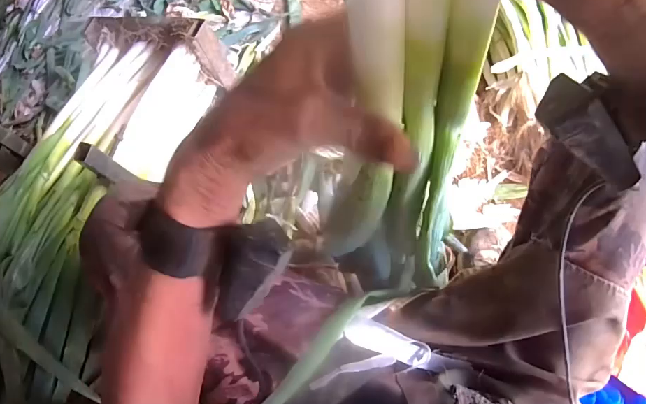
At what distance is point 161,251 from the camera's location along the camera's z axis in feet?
0.81

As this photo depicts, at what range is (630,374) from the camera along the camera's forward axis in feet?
1.93

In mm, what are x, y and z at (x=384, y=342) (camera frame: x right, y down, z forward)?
(66, 150, 441)

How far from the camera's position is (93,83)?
0.67m

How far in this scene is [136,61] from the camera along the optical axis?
0.69m

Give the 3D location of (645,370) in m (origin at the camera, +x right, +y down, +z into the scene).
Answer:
(0.598, 0.304, 0.584)

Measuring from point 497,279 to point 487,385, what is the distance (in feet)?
0.38

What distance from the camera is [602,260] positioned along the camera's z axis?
34.1cm

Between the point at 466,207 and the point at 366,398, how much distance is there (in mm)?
522

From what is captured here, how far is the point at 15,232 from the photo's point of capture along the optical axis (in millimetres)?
505

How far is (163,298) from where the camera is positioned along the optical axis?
0.26m

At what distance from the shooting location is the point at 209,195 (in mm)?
254

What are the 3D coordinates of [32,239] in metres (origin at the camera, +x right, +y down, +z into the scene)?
(-0.402, 0.048, 0.495)

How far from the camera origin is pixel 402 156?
0.671 ft
